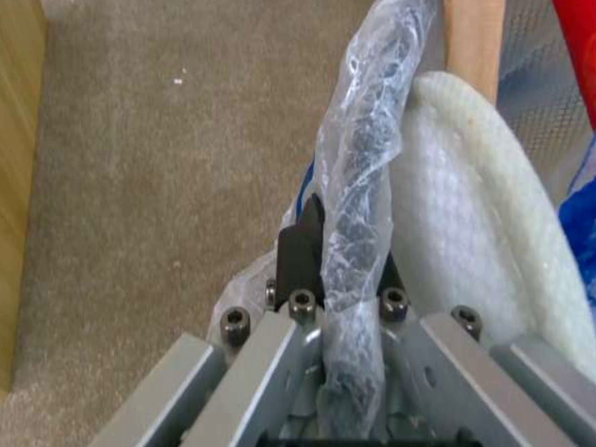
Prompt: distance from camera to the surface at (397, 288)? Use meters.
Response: The surface at (397, 288) sits about 0.108 m away.

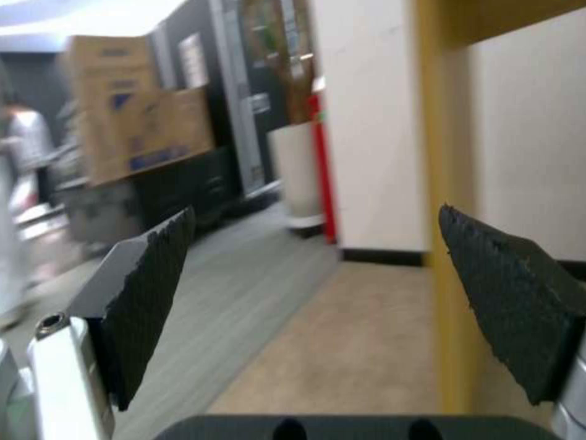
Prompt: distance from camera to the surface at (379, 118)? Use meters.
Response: The surface at (379, 118) sits about 1.114 m away.

